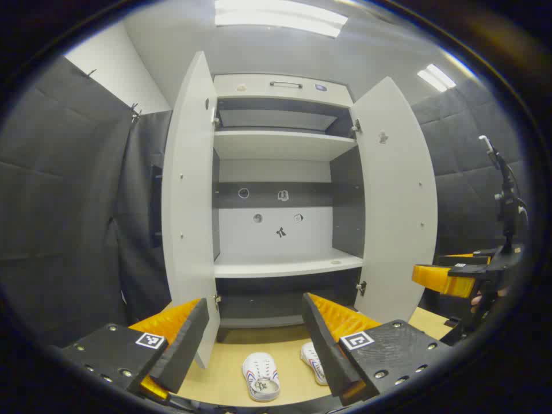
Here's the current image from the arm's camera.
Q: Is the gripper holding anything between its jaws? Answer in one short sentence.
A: No, the gripper isn't holding anything.
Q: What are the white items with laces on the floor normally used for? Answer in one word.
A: Walking
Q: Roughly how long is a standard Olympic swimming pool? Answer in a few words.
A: 50 metres
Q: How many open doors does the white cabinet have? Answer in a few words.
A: Two doors
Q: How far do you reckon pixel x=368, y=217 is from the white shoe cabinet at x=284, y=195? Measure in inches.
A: 14.4 inches
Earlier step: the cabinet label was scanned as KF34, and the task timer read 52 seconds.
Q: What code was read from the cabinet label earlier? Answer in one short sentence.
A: The cabinet label was read as KF34.
